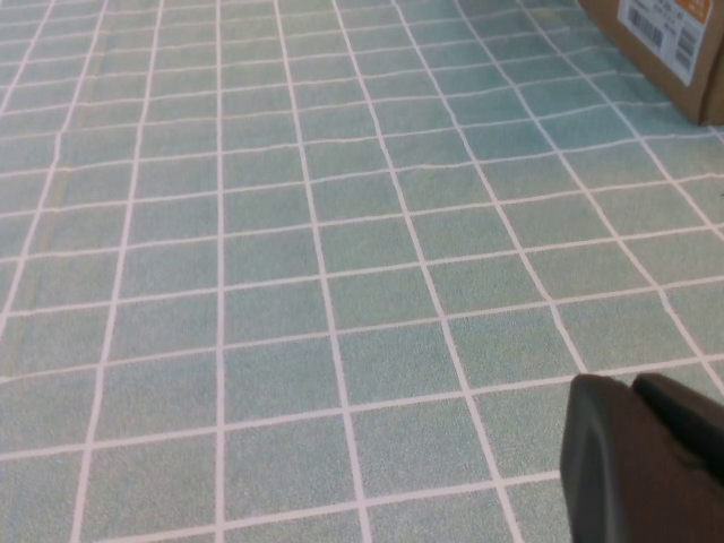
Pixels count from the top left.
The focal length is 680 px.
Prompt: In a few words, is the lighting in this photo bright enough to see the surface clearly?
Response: Yes, it is well lit

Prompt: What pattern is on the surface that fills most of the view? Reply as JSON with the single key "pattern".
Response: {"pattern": "grid"}

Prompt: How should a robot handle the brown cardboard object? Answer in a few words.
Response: Grip gently to avoid crushing it

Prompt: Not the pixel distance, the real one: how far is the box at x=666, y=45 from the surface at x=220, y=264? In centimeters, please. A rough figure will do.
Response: Approximately 29cm.

